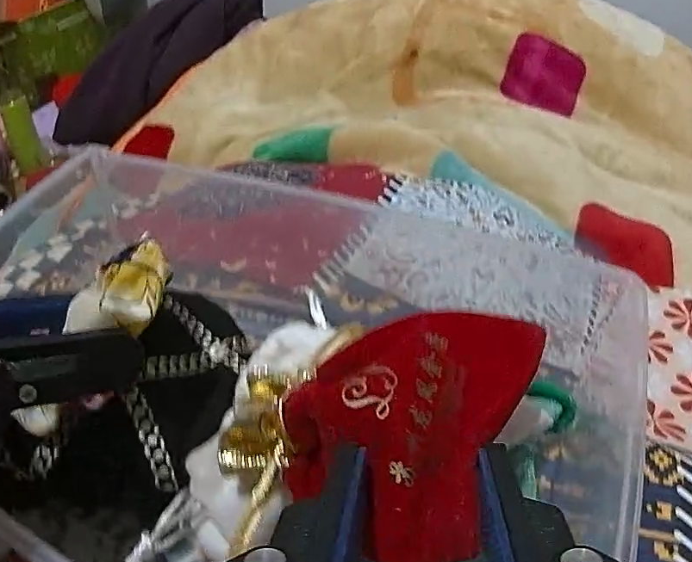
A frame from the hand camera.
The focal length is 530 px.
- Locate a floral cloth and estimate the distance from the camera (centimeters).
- (130,280), 15.0 centimeters
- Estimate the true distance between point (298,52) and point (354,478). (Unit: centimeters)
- 62.2 centimeters.
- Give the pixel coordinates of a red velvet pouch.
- (423,400)
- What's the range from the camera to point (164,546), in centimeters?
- 14.4 centimeters.
